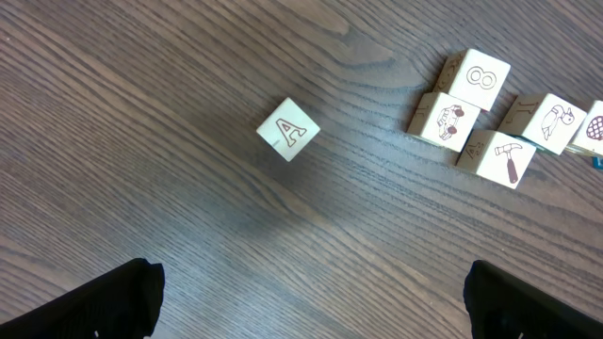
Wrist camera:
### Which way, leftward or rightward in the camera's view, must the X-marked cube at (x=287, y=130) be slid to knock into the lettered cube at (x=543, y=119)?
Rightward

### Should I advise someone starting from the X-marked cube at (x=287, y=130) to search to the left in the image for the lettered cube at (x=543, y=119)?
No

